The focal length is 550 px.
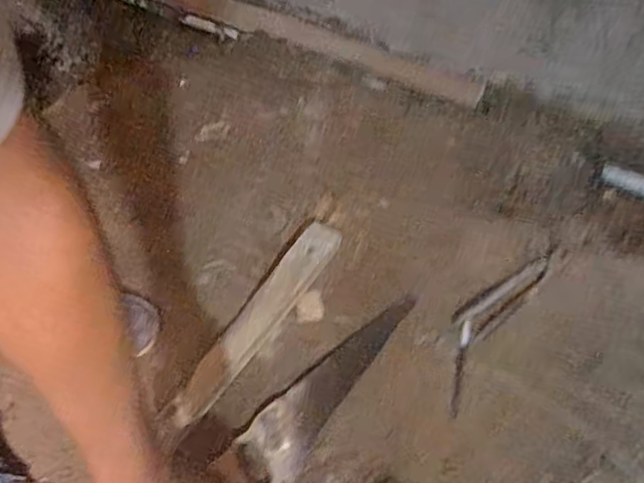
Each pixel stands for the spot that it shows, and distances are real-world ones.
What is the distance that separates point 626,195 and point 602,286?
33.1 centimetres

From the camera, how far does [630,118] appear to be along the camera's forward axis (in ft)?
4.198

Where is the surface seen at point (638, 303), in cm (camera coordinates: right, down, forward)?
(50.1, 10.1, 92.2)

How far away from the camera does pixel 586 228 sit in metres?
1.161

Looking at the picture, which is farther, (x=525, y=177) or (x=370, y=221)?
(x=525, y=177)

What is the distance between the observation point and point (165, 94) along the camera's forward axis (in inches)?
47.44

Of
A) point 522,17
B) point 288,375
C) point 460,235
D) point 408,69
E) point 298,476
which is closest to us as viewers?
point 298,476

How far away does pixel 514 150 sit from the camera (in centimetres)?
123.8

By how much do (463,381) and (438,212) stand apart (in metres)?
0.298

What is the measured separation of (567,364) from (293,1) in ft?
3.185

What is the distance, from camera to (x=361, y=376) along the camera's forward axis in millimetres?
847

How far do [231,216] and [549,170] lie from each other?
2.211 ft

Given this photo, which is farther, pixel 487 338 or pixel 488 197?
pixel 488 197

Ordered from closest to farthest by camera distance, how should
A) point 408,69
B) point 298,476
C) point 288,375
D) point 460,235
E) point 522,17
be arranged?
point 298,476, point 288,375, point 460,235, point 522,17, point 408,69

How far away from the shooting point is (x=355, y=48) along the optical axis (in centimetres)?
133.5

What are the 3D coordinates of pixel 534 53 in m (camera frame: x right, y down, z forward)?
(0.451, -0.403, 1.248)

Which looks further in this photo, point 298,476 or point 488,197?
point 488,197

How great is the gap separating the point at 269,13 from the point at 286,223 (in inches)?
23.71

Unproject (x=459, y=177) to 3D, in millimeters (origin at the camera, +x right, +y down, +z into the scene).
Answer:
(293, -138, 1233)

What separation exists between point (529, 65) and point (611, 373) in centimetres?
73.9

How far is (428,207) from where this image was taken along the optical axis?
0.995 metres

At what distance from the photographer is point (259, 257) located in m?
0.972

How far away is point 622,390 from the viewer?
2.710 feet
